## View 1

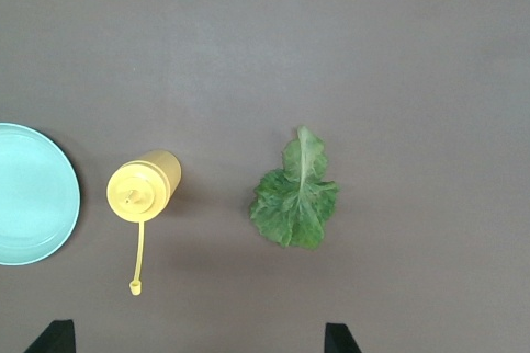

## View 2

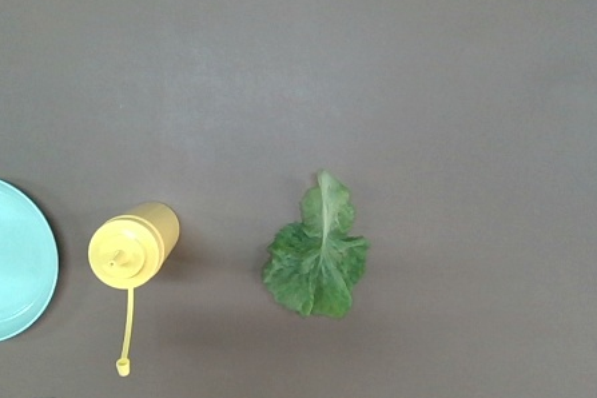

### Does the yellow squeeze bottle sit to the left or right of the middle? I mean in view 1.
left

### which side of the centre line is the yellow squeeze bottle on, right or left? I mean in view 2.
left

